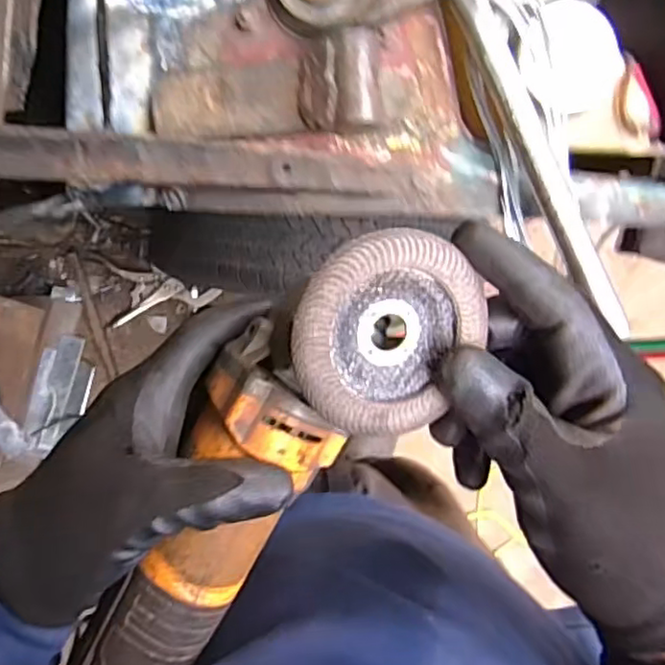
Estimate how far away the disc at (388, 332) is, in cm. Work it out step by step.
Endpoints: (388, 228), (388, 436)
Actual size ~ 8.4 cm
Size in the image = 436 - 228 = 208 px
Focal length ~ 650 px
Distance from the camera = focal length * actual size / size in the image = 650 * 8.4 / 208 = 26.2 cm
